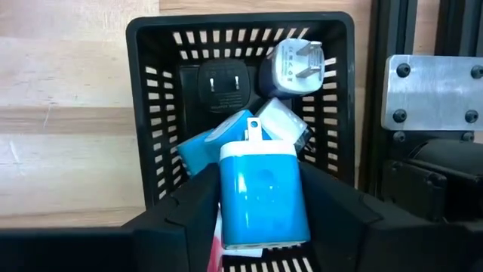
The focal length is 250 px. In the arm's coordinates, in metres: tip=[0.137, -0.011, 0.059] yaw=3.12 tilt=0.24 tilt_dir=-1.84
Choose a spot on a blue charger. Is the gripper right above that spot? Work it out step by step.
Blue charger: at (263, 192)
Spot straight below the gripper: (263, 176)
Gap right in the picture ≈ -0.003 m
Gap up in the picture ≈ -0.001 m
Picture right, in the arm's axes = (cos(yaw), sin(yaw)) = (cos(3.12), sin(3.12)) = (-1.000, 0.022)
Picture up, in the arm's axes = (-sin(yaw), cos(yaw)) = (-0.022, -1.000)
Move = gap right * picture right + gap up * picture up = -0.003 * (-1.000, 0.022) + (-0.001) * (-0.022, -1.000) = (0.003, 0.001) m
Goal = tip + move = (0.137, -0.011) + (0.003, 0.001) = (0.140, -0.010) m
Length of the move = sqrt(0.003^2 + 0.001^2) = 0.003 m
Lined up (within 0.02 m)? 0.003 < 0.02, so yes
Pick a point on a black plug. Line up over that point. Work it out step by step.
Black plug: at (223, 85)
Spot straight below the gripper: (263, 176)
Gap right in the picture ≈ -0.018 m
Gap up in the picture ≈ 0.043 m
Picture right, in the arm's axes = (cos(yaw), sin(yaw)) = (cos(3.12), sin(3.12)) = (-1.000, 0.022)
Picture up, in the arm's axes = (-sin(yaw), cos(yaw)) = (-0.022, -1.000)
Move = gap right * picture right + gap up * picture up = -0.018 * (-1.000, 0.022) + 0.043 * (-0.022, -1.000) = (0.017, -0.043) m
Goal = tip + move = (0.137, -0.011) + (0.017, -0.043) = (0.154, -0.054) m
Length of the move = sqrt(0.017^2 + (-0.043)^2) = 0.046 m
Lined up before moving (within 0.02 m)? 0.046 >= 0.02, so no
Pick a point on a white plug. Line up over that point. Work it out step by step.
White plug: at (293, 64)
Spot straight below the gripper: (263, 176)
Gap right in the picture ≈ 0.023 m
Gap up in the picture ≈ 0.055 m
Picture right, in the arm's axes = (cos(yaw), sin(yaw)) = (cos(3.12), sin(3.12)) = (-1.000, 0.022)
Picture up, in the arm's axes = (-sin(yaw), cos(yaw)) = (-0.022, -1.000)
Move = gap right * picture right + gap up * picture up = 0.023 * (-1.000, 0.022) + 0.055 * (-0.022, -1.000) = (-0.024, -0.054) m
Goal = tip + move = (0.137, -0.011) + (-0.024, -0.054) = (0.113, -0.065) m
Length of the move = sqrt((-0.024)^2 + (-0.054)^2) = 0.059 m
Lined up before moving (within 0.02 m)? 0.059 >= 0.02, so no
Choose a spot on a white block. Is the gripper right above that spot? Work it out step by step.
White block: at (283, 124)
Spot straight below the gripper: (263, 176)
Gap right in the picture ≈ 0.019 m
Gap up in the picture ≈ 0.019 m
Picture right, in the arm's axes = (cos(yaw), sin(yaw)) = (cos(3.12), sin(3.12)) = (-1.000, 0.022)
Picture up, in the arm's axes = (-sin(yaw), cos(yaw)) = (-0.022, -1.000)
Move = gap right * picture right + gap up * picture up = 0.019 * (-1.000, 0.022) + 0.019 * (-0.022, -1.000) = (-0.019, -0.019) m
Goal = tip + move = (0.137, -0.011) + (-0.019, -0.019) = (0.118, -0.030) m
Length of the move = sqrt((-0.019)^2 + (-0.019)^2) = 0.027 m
Lined up (within 0.02 m)? 0.027 >= 0.02, so no
